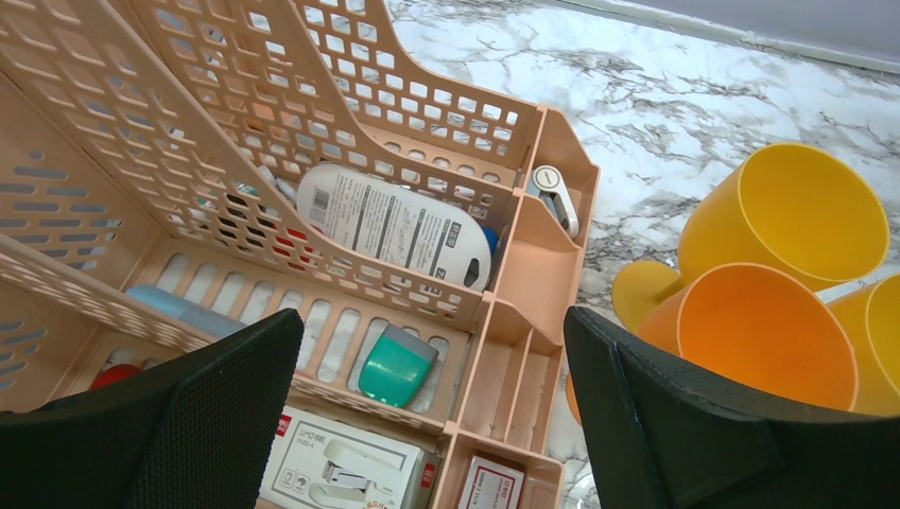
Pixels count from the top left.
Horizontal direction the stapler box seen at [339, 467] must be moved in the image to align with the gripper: right.
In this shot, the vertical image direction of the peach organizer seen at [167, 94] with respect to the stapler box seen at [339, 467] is up.
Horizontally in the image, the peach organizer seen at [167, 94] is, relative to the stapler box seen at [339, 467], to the left.
